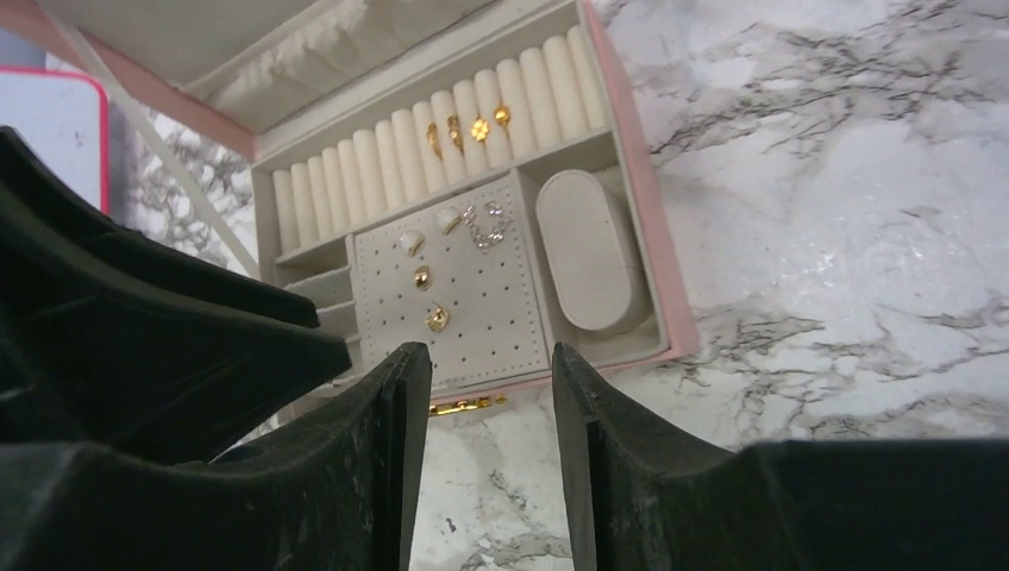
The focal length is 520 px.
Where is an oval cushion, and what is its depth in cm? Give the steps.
Position in the image: (589, 250)
Edges: (567, 171), (614, 333)
Apparent size = sqrt((614 - 567)**2 + (333 - 171)**2) = 169 px
Real size ~ 7.4 cm
Depth = focal length * real size / apparent size = 520 * 7.4 / 169 = 22.8 cm
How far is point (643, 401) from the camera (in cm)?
28.8
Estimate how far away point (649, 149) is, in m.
0.297
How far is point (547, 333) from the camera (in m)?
0.232
